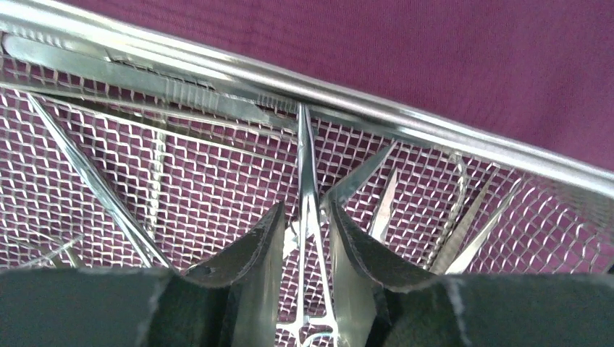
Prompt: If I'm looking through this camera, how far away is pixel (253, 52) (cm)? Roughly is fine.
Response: It's about 13cm away.

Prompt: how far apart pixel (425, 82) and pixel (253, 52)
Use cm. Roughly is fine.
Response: Around 8cm, point to point.

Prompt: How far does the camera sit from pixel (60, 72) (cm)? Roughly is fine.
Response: Pixel (60, 72) sits about 13cm away.

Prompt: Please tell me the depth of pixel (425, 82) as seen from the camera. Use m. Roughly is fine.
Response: I'd say 0.14m.

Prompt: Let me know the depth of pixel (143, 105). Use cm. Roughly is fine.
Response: About 13cm.

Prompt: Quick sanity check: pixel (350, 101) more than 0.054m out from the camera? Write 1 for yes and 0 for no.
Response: 1

